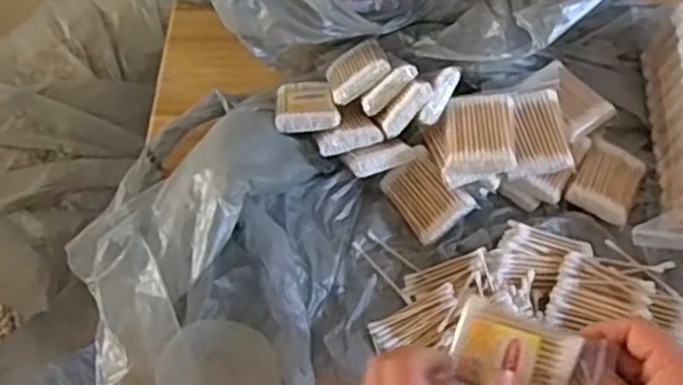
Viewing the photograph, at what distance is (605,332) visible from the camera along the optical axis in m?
0.454

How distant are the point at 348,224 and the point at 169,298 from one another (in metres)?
0.178

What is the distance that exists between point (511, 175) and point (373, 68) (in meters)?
0.152

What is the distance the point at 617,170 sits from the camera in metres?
0.655

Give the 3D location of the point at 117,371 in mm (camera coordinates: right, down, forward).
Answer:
(-156, 125, 510)

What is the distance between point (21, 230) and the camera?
93.8 centimetres

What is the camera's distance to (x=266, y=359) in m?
0.543

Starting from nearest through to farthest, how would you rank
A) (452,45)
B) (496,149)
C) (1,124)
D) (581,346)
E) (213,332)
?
(581,346) < (213,332) < (496,149) < (452,45) < (1,124)

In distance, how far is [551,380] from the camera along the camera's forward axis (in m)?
0.449

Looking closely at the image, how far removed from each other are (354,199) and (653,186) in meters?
0.268

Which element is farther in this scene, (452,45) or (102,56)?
(102,56)

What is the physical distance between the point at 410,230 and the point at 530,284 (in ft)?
0.368

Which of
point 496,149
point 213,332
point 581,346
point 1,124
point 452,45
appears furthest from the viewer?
point 1,124

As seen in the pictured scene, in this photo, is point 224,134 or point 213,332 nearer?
point 213,332

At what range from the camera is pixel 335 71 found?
2.283ft

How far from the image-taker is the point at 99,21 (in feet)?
3.918

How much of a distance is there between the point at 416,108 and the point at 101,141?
659 millimetres

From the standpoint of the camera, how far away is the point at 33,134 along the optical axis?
1.126 m

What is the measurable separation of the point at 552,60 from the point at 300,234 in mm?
285

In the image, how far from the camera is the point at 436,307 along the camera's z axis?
0.586 m

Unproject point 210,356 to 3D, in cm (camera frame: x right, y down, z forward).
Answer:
(-9.5, 11.9, 53.3)

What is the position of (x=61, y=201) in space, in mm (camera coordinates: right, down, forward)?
(-424, 13, 1106)

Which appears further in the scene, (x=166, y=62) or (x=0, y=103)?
(x=0, y=103)
